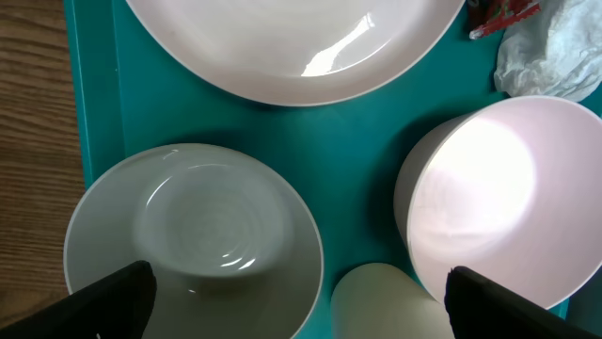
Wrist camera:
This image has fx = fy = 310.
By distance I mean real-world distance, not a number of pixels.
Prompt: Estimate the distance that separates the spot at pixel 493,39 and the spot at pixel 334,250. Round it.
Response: 16 cm

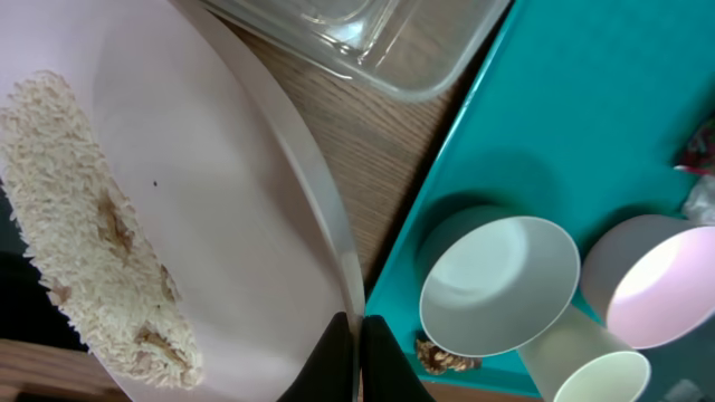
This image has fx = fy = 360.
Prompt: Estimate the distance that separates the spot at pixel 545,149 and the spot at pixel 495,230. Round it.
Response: 7 cm

